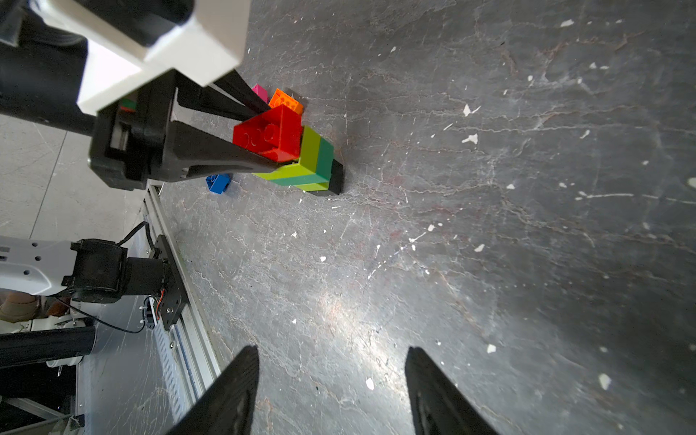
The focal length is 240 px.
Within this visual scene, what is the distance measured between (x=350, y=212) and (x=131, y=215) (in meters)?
0.71

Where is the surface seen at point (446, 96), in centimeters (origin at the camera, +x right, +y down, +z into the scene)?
(9.7, -9.9, 21.3)

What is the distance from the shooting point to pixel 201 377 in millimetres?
344

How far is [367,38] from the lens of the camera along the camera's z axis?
0.28 metres

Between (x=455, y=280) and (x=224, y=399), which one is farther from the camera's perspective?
(x=455, y=280)

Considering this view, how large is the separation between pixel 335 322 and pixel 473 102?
0.22 metres

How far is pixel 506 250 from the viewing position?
0.17 meters

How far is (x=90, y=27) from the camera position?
0.08 m

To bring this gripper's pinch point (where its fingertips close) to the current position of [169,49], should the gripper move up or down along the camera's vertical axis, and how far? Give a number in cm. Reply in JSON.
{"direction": "up", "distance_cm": 10.6}

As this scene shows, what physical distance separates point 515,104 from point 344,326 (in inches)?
8.63

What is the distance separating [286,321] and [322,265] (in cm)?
7.5

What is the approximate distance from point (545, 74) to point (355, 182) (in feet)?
0.54

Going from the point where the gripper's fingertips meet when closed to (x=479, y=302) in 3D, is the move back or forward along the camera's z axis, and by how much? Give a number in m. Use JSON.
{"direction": "forward", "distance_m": 0.075}

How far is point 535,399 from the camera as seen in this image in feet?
0.47

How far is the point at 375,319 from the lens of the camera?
8.35 inches

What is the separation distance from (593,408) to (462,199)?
0.13 metres

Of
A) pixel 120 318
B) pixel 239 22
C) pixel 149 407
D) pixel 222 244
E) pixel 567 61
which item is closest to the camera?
pixel 239 22

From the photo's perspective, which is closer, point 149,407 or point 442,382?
point 442,382

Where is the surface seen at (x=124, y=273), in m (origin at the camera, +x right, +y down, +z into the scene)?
(-0.358, 0.087, 0.413)

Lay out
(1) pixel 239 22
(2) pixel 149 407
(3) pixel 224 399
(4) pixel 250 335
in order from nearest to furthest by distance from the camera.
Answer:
(3) pixel 224 399
(1) pixel 239 22
(4) pixel 250 335
(2) pixel 149 407

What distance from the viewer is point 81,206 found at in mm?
596

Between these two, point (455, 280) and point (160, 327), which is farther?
point (160, 327)

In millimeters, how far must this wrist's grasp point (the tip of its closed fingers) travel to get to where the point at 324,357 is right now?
158

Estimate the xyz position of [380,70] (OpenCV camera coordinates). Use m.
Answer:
(0.048, -0.148, 0.263)

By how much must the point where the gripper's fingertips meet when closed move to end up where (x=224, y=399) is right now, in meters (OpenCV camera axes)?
(-0.031, -0.004, -0.028)

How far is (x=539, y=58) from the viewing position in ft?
0.58

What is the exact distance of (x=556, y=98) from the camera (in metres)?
0.17
